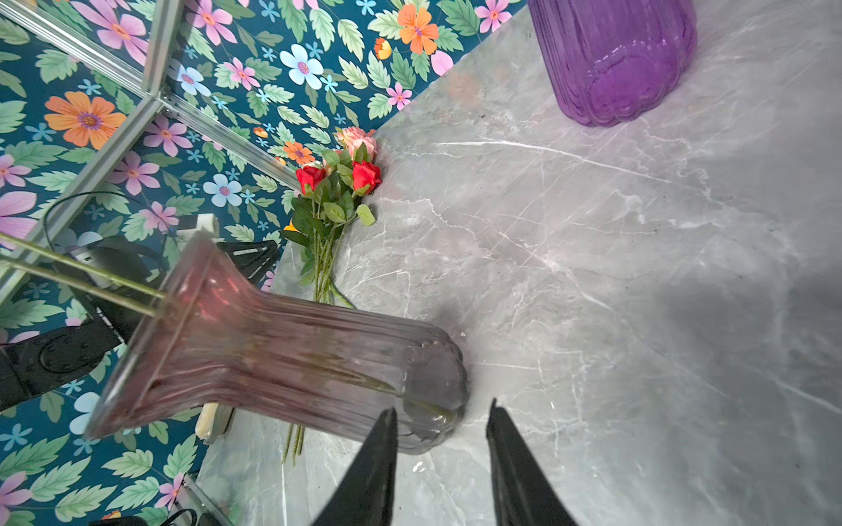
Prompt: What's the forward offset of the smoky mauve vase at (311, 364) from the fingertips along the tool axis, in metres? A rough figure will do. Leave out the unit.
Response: 0.07

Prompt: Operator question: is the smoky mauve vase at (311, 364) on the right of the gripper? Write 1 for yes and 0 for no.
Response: 0

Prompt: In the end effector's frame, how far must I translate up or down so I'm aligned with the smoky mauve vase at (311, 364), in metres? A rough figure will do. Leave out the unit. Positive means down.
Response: 0.05

